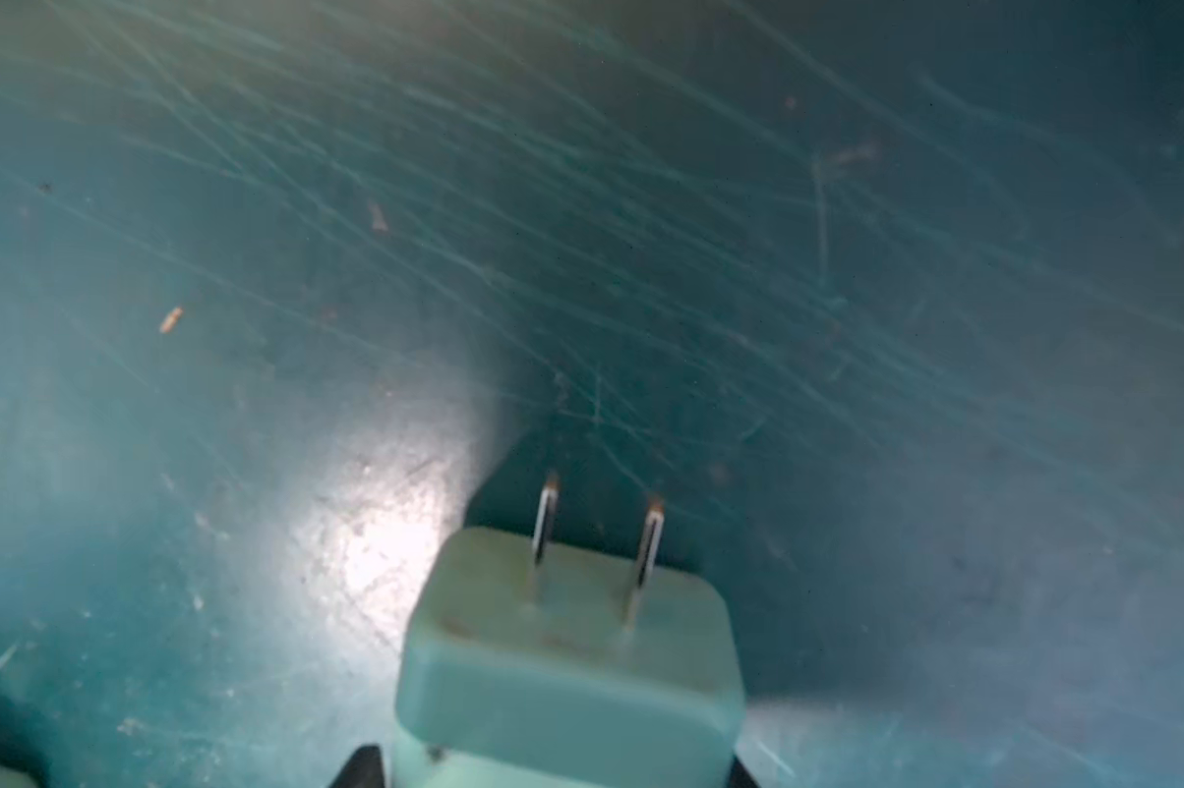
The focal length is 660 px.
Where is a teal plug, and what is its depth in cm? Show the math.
Position in the image: (568, 695)
Opposite edges: (400, 678), (731, 761)
Apparent size = √((731 − 400)² + (761 − 678)²) = 341 px
Real size ≈ 4.0 cm
Distance = focal length × real size / apparent size = 660 × 4.0 / 341 = 7.7 cm
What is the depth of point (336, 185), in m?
0.086
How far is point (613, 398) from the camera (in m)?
0.090
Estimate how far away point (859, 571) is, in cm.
9.3
